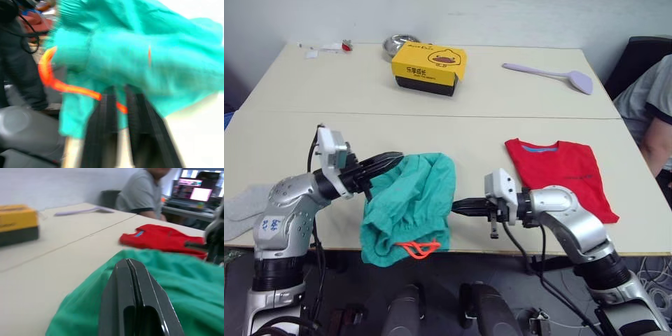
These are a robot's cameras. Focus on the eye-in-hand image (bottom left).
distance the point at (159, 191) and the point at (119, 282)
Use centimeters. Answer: 110.8 centimeters
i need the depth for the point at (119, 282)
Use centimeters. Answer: 6.7 centimeters
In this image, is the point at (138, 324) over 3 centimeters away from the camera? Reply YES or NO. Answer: YES
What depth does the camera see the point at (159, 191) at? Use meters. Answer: 1.010 meters
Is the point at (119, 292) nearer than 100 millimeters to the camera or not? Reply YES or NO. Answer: YES
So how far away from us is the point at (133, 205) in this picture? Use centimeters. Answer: 95.0 centimeters
